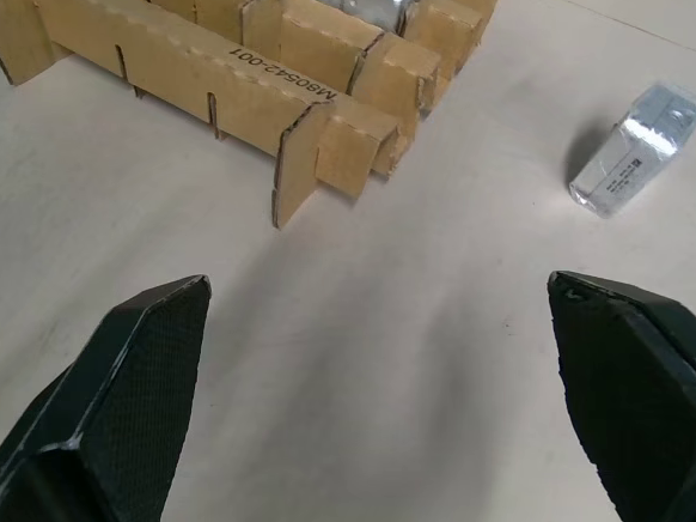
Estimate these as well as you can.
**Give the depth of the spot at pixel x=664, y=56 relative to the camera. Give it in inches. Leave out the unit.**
11.9

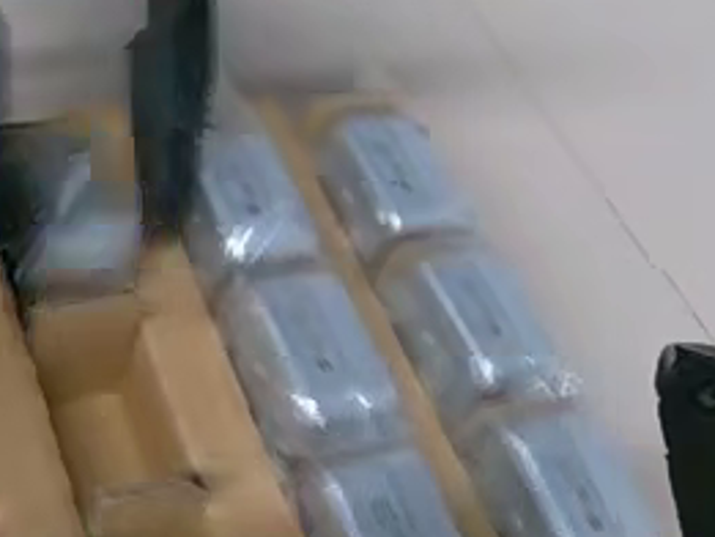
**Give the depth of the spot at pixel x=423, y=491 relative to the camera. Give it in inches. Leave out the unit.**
9.2

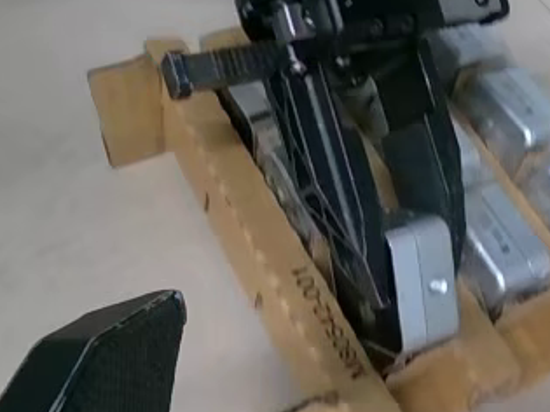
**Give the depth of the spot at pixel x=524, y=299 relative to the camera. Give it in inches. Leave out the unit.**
8.9

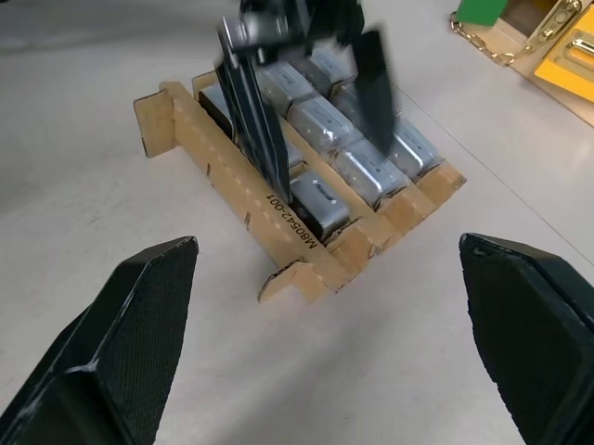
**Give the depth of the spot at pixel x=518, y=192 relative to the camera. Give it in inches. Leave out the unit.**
13.5

